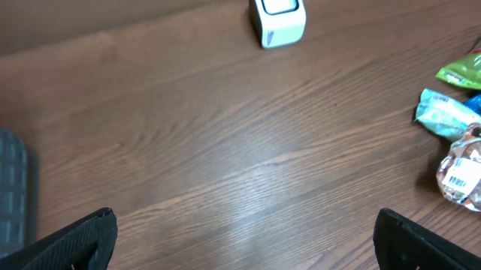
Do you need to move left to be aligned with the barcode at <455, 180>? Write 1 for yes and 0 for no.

0

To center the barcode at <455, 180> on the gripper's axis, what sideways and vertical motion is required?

right by 0.320 m, then down by 0.148 m

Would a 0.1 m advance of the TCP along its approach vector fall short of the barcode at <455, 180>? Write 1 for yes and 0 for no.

1

